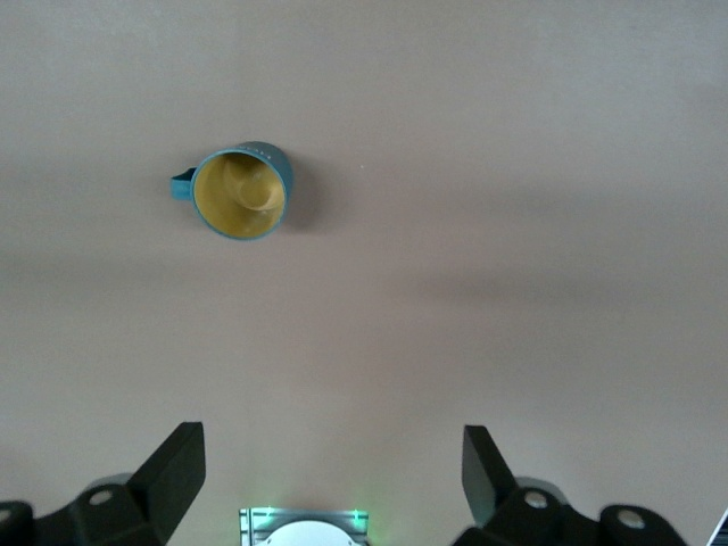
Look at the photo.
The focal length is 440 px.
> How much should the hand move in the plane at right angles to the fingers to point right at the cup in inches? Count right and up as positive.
[-4.9, +4.6]
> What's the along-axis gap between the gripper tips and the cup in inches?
13.1
